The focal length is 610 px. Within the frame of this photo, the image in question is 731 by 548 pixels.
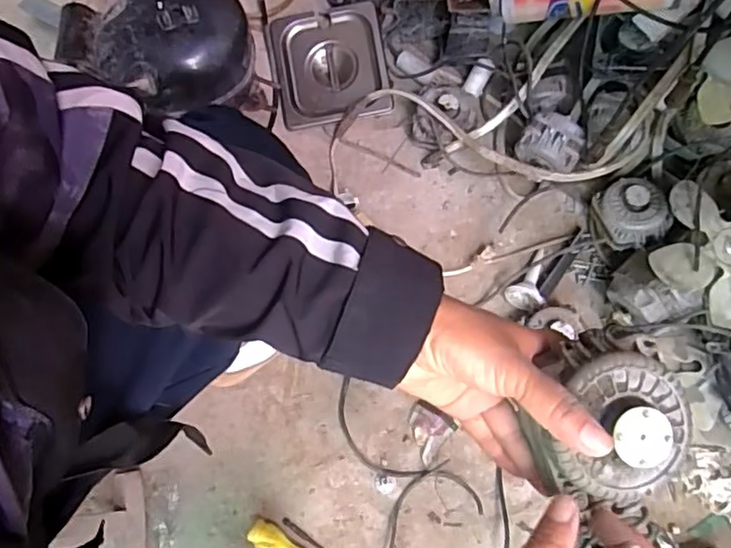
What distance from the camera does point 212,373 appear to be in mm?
454

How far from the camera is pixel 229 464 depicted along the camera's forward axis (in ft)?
2.526

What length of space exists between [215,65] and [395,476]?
546 mm

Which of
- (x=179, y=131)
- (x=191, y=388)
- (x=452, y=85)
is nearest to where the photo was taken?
(x=179, y=131)

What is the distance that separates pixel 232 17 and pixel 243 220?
47.9 cm

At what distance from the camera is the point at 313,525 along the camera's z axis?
76.0cm

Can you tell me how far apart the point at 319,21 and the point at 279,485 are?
0.652 m

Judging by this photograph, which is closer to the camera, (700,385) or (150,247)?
(150,247)

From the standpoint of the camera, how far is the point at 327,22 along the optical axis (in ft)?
2.960

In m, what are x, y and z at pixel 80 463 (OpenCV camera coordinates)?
(-0.167, 0.111, 0.363)

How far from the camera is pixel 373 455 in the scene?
779 mm

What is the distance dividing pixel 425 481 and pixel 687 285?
39.4cm

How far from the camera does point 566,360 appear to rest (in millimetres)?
339

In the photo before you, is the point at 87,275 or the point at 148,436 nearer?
the point at 87,275

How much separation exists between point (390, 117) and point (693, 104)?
0.407m

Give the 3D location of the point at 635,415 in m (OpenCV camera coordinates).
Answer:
(0.138, 0.072, 0.311)

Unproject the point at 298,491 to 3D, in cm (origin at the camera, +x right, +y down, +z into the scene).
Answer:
(-8.3, 27.0, 76.6)

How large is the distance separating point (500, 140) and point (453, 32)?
0.163 metres

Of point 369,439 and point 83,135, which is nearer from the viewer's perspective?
point 83,135

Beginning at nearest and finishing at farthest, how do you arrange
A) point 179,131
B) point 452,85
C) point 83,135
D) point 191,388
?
point 83,135, point 179,131, point 191,388, point 452,85

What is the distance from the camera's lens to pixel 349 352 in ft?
1.074

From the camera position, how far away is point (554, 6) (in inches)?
30.74

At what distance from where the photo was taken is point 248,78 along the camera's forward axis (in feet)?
2.576
